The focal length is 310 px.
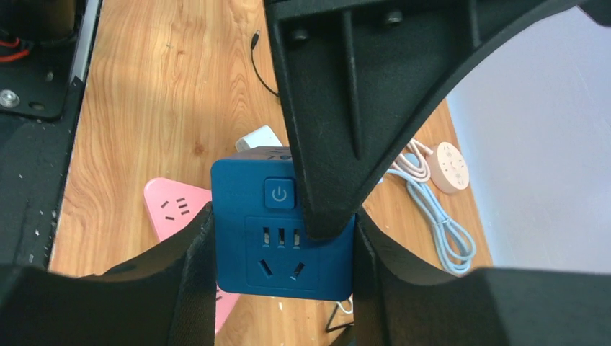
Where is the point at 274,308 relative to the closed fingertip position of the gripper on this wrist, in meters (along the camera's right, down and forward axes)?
(-0.025, 0.131, 0.189)

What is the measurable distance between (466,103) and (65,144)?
0.777 meters

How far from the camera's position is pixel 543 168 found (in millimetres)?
593

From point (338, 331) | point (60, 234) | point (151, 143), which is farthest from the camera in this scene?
point (151, 143)

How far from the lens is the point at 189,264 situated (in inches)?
3.08

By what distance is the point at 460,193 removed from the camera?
643 millimetres

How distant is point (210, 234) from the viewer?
0.367 ft

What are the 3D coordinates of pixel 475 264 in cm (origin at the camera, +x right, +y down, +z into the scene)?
(32.9, 17.8, 58.5)

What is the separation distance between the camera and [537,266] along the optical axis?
581 millimetres

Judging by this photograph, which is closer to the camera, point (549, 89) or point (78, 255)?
point (78, 255)

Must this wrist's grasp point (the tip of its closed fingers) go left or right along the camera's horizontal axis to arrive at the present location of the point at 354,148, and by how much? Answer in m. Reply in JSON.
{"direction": "right", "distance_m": 0.024}

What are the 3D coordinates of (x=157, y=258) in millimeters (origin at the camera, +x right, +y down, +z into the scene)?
(-37, 22, 79)

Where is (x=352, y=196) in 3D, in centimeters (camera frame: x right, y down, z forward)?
(1.9, 0.9, 11.5)

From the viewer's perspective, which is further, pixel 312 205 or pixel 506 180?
pixel 506 180

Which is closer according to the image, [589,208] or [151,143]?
[151,143]

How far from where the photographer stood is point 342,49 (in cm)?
9.9

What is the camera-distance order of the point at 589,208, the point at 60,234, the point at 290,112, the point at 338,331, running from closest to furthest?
1. the point at 338,331
2. the point at 290,112
3. the point at 60,234
4. the point at 589,208

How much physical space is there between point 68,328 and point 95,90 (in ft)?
1.159

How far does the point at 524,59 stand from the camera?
0.647 m

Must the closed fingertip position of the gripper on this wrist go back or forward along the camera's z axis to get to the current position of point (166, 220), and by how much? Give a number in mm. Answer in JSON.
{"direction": "forward", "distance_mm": 129}

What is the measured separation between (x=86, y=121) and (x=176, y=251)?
284mm

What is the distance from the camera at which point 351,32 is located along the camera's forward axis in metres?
0.094

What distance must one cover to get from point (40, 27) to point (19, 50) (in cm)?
3.3

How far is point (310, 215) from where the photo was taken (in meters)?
0.116

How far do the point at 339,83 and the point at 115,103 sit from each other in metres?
0.302

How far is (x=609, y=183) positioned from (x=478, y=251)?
0.776 ft

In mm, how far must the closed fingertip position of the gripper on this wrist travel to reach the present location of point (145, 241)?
206
